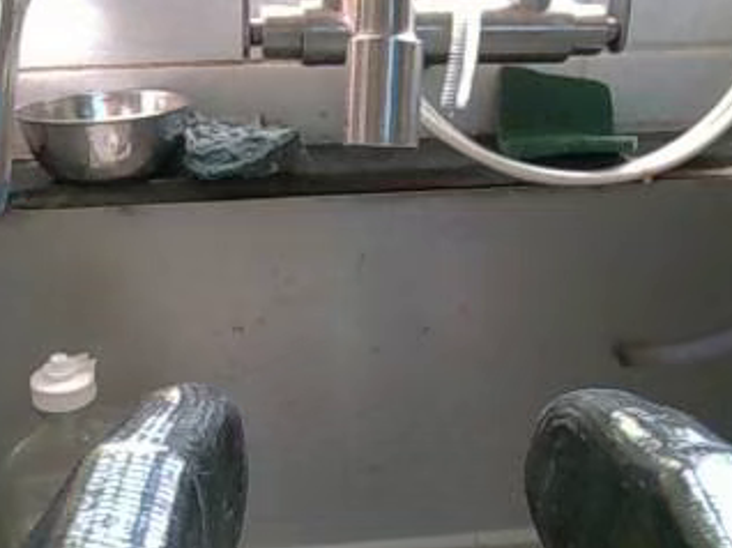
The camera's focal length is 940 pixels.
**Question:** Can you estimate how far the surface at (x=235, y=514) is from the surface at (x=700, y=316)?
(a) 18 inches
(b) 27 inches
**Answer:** (a) 18 inches

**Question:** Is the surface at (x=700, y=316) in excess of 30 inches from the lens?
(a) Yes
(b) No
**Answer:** (b) No

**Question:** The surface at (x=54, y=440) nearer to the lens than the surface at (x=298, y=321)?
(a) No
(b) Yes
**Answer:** (b) Yes

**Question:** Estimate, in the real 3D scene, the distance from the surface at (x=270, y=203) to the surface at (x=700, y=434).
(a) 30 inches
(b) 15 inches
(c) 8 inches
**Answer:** (b) 15 inches

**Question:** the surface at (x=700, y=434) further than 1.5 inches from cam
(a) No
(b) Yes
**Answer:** (b) Yes

